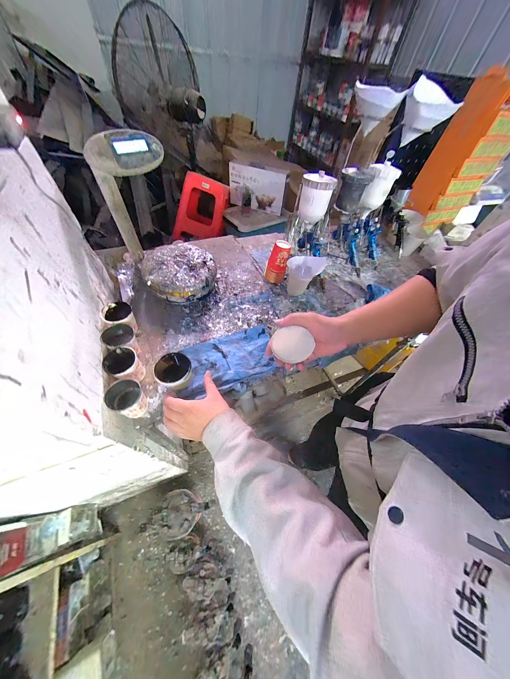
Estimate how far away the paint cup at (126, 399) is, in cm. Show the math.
Edge pixels: (103, 401), (147, 401)
Physical span ~ 9.5 cm
Apparent span = 147 - 103 = 44 px
Focal length ~ 210 px
Depth = focal length * physical span / apparent span = 210 * 9.5 / 44 = 45.3 cm
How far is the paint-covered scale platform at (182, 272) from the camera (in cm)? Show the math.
Edge pixels: (140, 272), (217, 272)
Physical span ~ 25.7 cm
Apparent span = 217 - 140 = 77 px
Depth = focal length * physical span / apparent span = 210 * 25.7 / 77 = 70.1 cm
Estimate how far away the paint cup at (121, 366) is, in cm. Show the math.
Edge pixels: (102, 367), (144, 368)
Physical span ~ 9.9 cm
Apparent span = sqrt((144 - 102)**2 + (368 - 367)**2) = 42 px
Depth = focal length * physical span / apparent span = 210 * 9.9 / 42 = 49.5 cm
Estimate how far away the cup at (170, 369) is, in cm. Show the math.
Edge pixels: (173, 352), (173, 390)
Physical span ~ 8.7 cm
Apparent span = 390 - 352 = 38 px
Depth = focal length * physical span / apparent span = 210 * 8.7 / 38 = 48.1 cm
